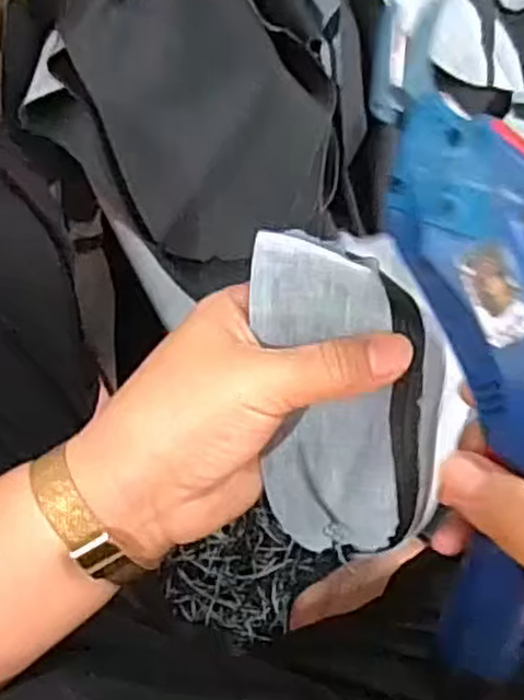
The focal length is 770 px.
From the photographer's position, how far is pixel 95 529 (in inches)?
10.68

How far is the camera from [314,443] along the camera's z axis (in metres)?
0.303

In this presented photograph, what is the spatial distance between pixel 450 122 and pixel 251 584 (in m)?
0.555

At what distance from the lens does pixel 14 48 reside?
738mm

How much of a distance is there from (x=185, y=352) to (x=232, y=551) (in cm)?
46.7

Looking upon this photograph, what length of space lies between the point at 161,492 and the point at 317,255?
0.344 ft

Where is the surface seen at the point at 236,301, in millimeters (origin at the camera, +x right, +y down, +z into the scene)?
(-9, -15, 301)

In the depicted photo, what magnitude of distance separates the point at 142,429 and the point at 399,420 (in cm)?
9.3

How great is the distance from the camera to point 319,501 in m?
0.300

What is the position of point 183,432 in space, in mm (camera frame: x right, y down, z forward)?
(-27, 30, 267)

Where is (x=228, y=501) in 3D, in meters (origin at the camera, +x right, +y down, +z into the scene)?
(-0.013, 0.060, 0.297)

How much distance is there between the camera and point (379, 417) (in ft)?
0.946

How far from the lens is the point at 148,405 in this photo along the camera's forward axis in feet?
0.904

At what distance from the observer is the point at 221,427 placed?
0.266m

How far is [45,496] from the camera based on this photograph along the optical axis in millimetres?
273

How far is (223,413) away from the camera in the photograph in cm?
26.6

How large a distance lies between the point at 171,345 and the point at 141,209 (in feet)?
0.881
